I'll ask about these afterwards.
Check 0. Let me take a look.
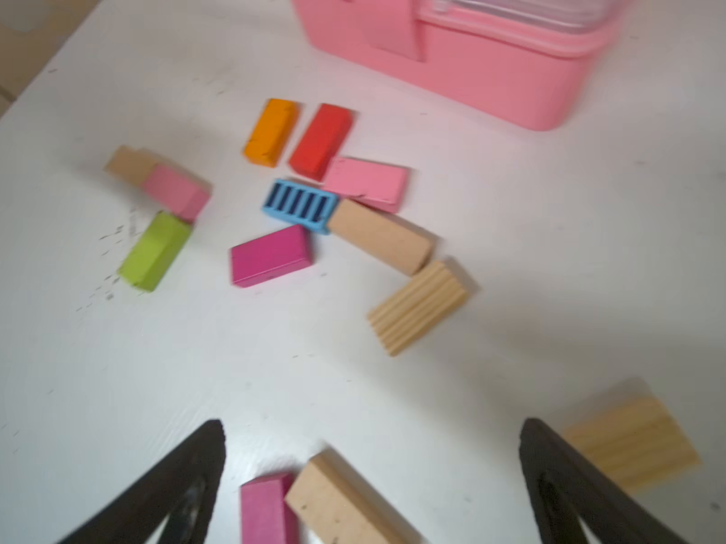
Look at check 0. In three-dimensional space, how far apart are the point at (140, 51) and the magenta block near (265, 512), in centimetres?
49.4 cm
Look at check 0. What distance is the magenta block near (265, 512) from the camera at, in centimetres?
18.2 cm
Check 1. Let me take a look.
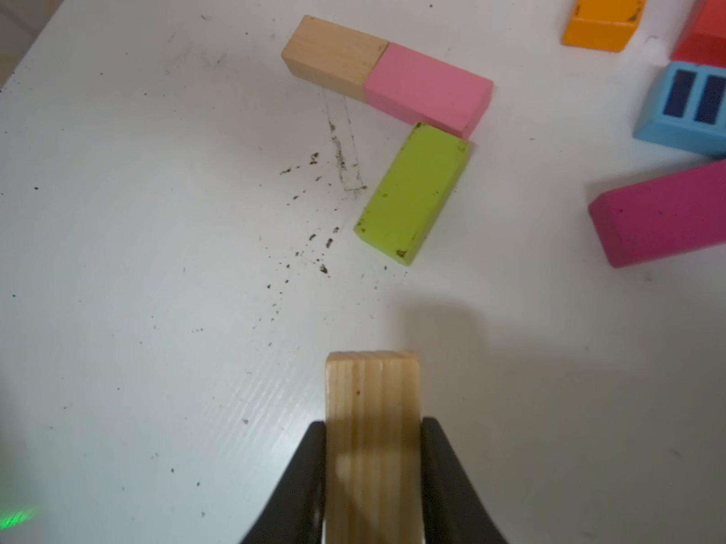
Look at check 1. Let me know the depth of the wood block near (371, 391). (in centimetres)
8.4 cm
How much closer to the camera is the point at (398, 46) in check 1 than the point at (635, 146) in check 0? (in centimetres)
4.0 cm
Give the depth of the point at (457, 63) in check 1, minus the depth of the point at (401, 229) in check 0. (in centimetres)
-4.6 cm
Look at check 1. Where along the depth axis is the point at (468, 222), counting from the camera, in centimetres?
15.0 cm
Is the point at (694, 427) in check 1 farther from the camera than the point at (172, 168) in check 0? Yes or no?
No
